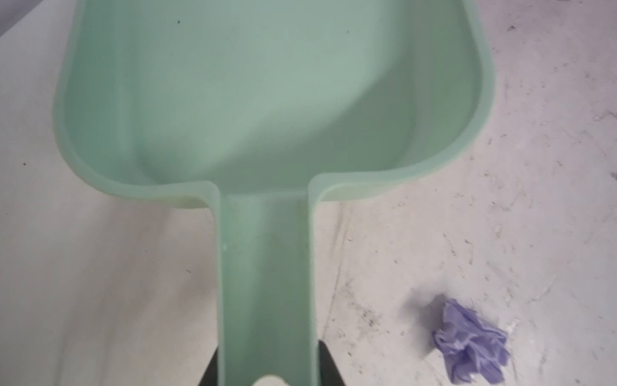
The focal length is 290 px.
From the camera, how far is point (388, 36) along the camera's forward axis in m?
0.15

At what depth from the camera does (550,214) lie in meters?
0.17

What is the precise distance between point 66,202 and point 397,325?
7.45 inches

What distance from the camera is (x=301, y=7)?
0.489 ft

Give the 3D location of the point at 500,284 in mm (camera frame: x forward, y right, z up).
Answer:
(163, 98, -44)

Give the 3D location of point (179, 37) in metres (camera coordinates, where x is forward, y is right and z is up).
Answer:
(0.141, -0.066, 0.074)

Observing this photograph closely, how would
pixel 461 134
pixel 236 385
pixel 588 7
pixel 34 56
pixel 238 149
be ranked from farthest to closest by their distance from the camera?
pixel 588 7, pixel 34 56, pixel 238 149, pixel 461 134, pixel 236 385

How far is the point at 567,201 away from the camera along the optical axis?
0.17 m

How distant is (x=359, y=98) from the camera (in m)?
0.14

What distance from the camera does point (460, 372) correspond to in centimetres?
13.7

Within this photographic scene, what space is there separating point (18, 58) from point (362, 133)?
207mm

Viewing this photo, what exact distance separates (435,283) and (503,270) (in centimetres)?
3.7

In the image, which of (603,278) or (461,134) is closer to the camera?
(461,134)

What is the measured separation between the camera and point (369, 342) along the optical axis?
15.1 centimetres

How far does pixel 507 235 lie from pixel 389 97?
9.6 centimetres

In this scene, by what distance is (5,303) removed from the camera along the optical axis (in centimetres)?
13.3

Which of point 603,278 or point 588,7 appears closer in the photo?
point 603,278
